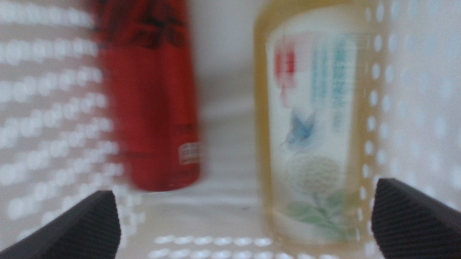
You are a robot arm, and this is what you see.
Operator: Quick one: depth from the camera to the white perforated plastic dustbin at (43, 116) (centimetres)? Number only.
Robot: 21.2
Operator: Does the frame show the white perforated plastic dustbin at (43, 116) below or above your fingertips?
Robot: above
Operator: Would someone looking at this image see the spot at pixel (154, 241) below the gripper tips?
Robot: yes
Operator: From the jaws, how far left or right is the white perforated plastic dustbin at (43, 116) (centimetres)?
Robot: left: 12.5
